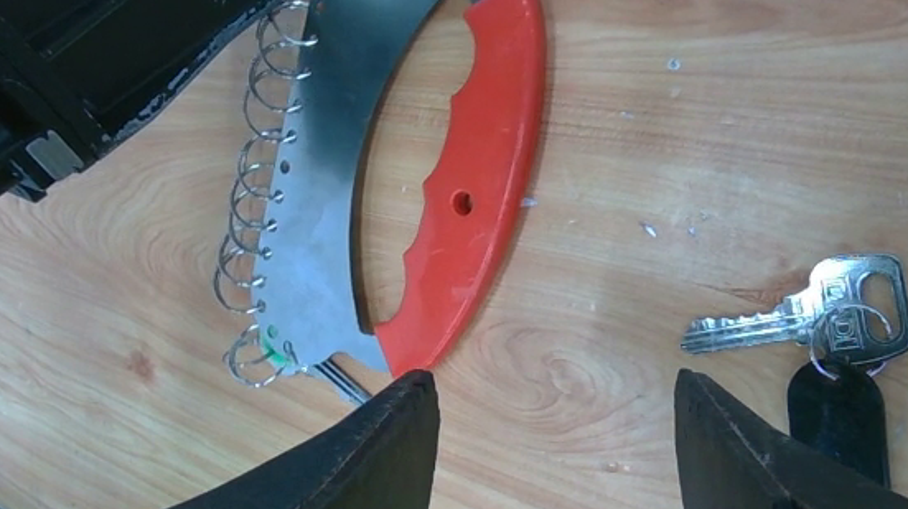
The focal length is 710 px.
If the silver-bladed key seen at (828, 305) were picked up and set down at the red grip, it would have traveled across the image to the left.
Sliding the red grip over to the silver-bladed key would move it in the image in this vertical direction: down.
